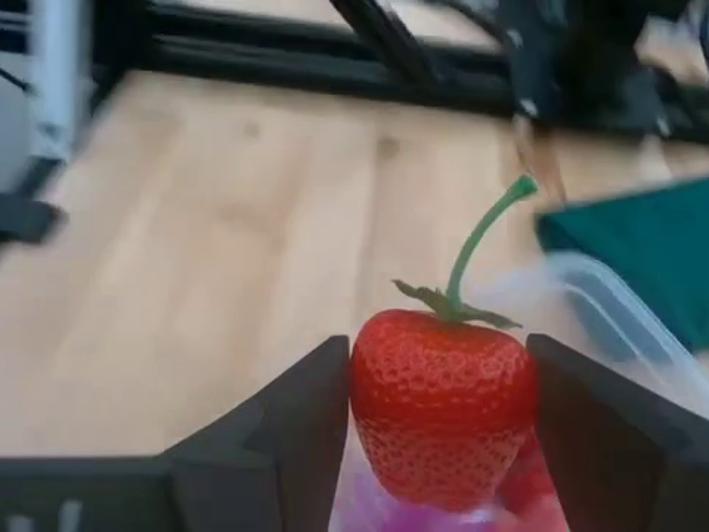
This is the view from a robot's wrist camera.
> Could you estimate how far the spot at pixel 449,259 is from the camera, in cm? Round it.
About 29cm
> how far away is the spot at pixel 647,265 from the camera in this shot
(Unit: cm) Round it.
About 28cm
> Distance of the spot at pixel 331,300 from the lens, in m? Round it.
About 0.27m
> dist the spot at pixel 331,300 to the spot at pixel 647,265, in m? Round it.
About 0.19m
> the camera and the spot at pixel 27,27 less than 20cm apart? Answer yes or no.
No
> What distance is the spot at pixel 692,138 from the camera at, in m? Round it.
About 0.37m
